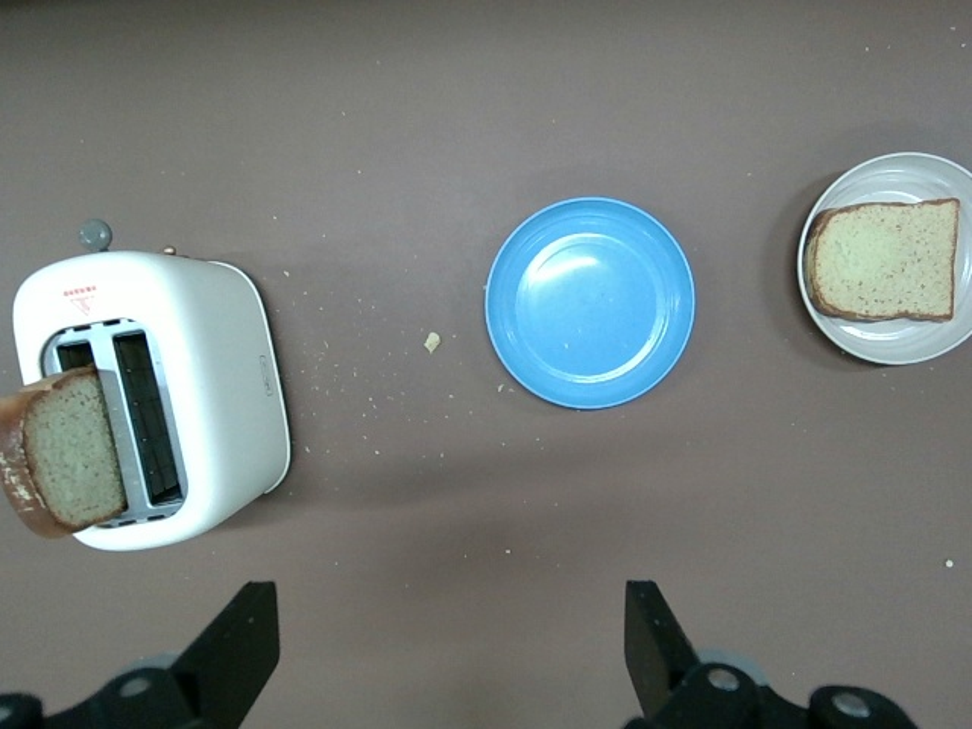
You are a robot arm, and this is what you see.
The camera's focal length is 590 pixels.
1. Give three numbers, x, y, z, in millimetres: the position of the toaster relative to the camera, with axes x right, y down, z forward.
-229, -29, 423
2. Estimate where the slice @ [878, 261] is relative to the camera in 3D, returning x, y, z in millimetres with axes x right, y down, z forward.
369, -104, 555
